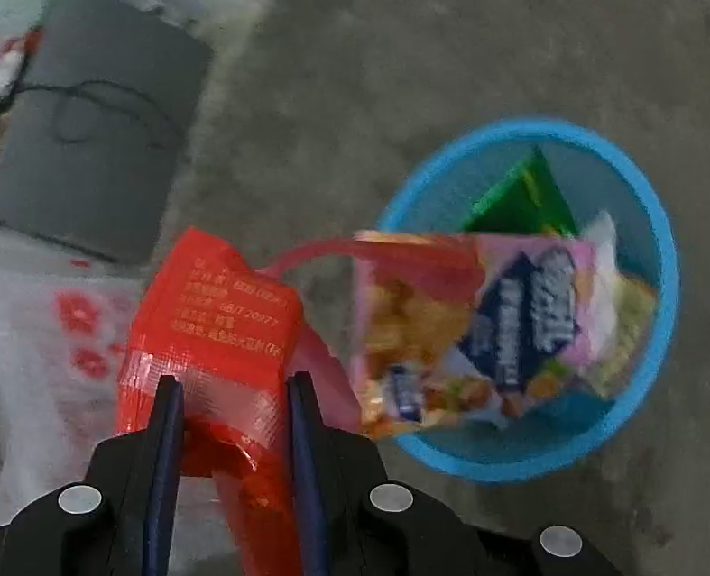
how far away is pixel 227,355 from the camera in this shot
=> 12.3 centimeters.
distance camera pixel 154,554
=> 6.8 centimeters.
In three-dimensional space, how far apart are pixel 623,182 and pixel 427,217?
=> 16.7 centimeters.
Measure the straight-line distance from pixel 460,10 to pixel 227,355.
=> 77.6 centimeters.
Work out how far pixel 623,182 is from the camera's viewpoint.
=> 33.9 centimeters.
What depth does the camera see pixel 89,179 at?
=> 104.0 centimeters.
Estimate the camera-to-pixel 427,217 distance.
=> 45.0 centimeters.
